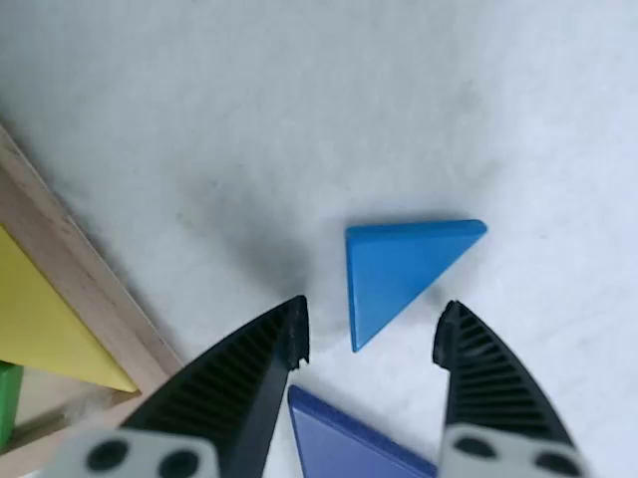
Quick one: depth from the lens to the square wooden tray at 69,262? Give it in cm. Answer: The depth is 12.6 cm.
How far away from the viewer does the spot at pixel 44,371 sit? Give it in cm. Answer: 14.1 cm or so.
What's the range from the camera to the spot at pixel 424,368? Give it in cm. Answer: Depth: 15.5 cm.
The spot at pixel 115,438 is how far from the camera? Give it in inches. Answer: The spot at pixel 115,438 sits about 3.0 in away.
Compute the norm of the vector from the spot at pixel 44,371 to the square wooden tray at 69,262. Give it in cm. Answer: It comes to 4.1 cm.
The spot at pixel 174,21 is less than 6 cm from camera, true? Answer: nope
